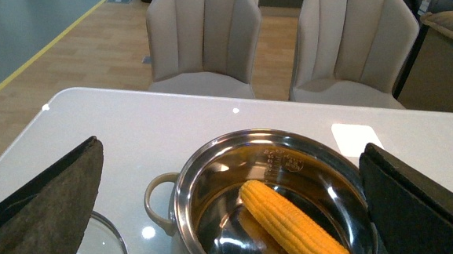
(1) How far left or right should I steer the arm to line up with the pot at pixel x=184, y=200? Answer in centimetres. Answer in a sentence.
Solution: Lining my fingers up with the pot at pixel x=184, y=200 takes a sideways move of 2.7 cm left.
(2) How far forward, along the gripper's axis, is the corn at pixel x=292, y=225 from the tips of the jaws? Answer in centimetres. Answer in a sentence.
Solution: Projected onto the approach axis, the distance from the fingertips to the corn at pixel x=292, y=225 comes to 16.7 cm.
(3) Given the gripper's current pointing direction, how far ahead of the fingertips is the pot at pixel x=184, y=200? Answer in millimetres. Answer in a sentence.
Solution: The remaining forward travel before the fingers are even with the pot at pixel x=184, y=200 is 169 mm.
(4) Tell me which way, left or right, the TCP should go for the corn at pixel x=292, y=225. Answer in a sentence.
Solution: Aligning the TCP with the corn at pixel x=292, y=225 requires a shift to the right.
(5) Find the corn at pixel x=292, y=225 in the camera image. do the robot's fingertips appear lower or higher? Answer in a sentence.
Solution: In the camera image, the robot's fingertips appear higher than the corn at pixel x=292, y=225.
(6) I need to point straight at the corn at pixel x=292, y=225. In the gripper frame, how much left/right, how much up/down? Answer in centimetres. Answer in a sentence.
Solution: To center the corn at pixel x=292, y=225 on the tool axis, the gripper moves 10.4 cm right and 27.2 cm down.
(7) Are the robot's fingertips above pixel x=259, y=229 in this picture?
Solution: Yes.
